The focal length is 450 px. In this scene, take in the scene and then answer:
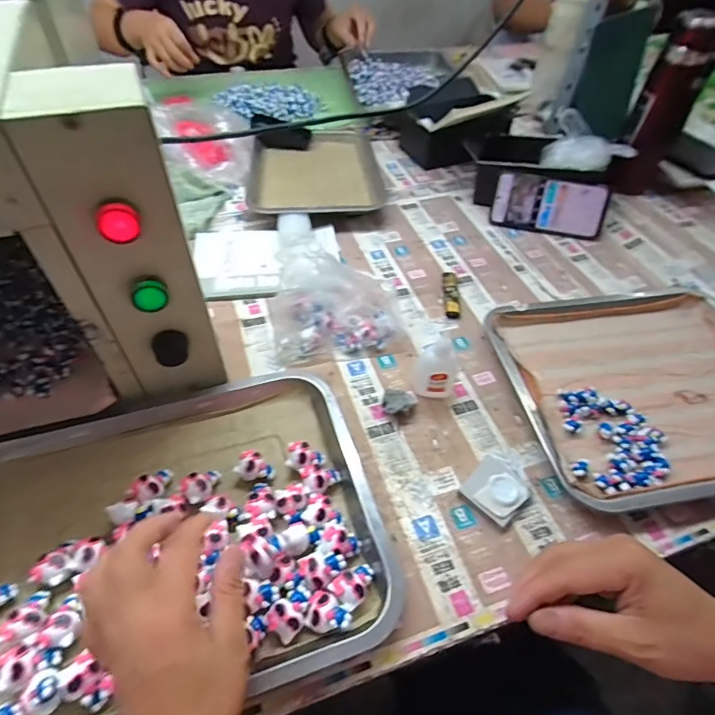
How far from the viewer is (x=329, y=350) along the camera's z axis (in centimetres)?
52.6

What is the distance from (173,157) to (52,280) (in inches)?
18.49

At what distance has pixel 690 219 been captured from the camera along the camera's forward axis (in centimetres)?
61.1

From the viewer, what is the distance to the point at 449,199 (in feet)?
2.342

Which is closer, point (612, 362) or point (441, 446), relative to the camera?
point (441, 446)

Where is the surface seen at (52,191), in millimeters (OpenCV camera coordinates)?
(-197, -108, 293)

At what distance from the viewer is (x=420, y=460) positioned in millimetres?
441

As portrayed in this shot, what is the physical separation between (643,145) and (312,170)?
49.3cm

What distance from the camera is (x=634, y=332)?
21.78 inches

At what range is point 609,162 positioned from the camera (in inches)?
23.65

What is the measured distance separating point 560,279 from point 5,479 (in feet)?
2.113

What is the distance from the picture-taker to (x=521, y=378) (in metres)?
0.479

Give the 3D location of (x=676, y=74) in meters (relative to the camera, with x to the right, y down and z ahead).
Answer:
(0.388, -0.344, 0.549)

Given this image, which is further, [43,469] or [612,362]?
[612,362]

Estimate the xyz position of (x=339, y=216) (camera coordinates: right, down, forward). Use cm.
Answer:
(-2.8, -21.2, 67.9)

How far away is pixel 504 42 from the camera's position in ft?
3.753

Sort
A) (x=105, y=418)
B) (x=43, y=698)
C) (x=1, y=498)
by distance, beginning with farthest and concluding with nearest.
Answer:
(x=105, y=418) > (x=1, y=498) > (x=43, y=698)

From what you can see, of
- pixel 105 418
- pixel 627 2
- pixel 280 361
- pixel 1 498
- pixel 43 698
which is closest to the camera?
pixel 43 698

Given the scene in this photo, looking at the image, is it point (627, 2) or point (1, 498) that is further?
point (627, 2)

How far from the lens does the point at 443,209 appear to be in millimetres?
695

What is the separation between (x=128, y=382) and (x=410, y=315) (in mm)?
324

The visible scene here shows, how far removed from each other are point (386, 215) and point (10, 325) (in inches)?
19.86

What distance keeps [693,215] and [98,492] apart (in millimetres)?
785
